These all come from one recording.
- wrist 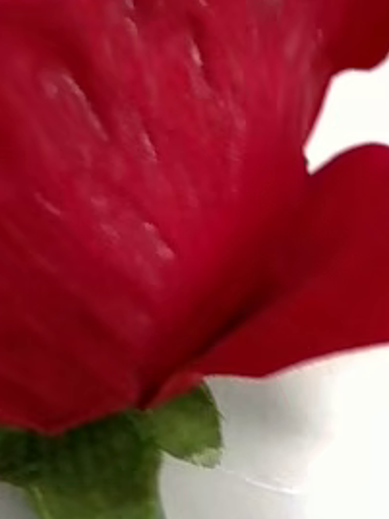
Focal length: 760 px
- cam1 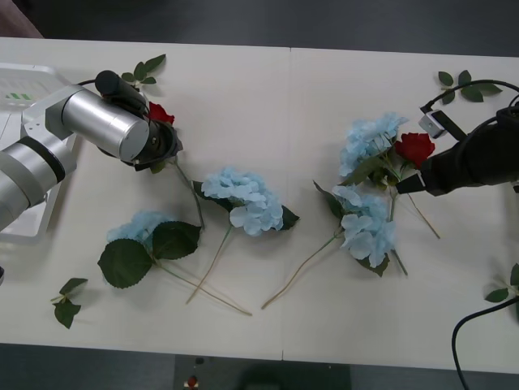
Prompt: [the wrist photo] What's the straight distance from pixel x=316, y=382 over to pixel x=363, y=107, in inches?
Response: 1.7 in

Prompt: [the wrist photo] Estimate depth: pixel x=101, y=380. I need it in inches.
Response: Roughly 2.7 in.

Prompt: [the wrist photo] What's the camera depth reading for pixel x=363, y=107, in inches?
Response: It's 4.9 in away.

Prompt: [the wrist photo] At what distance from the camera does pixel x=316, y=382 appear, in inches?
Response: Around 4.9 in.

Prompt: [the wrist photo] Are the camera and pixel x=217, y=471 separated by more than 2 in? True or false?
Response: true

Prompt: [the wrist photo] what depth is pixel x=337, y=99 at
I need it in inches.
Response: Depth: 4.9 in.

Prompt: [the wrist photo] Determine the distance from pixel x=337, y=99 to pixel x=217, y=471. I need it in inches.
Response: That's roughly 2.4 in.

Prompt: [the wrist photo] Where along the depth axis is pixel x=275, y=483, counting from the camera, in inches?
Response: 4.9 in from the camera.

